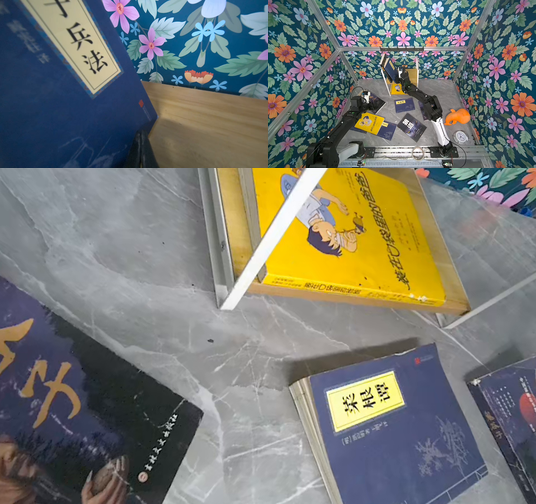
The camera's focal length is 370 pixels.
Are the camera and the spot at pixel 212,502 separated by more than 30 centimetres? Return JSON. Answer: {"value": false}
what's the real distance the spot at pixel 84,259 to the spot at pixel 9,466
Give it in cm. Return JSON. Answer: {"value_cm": 14.4}
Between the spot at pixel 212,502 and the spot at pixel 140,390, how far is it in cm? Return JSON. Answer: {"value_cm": 8.4}
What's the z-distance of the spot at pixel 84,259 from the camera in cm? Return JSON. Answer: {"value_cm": 27.0}
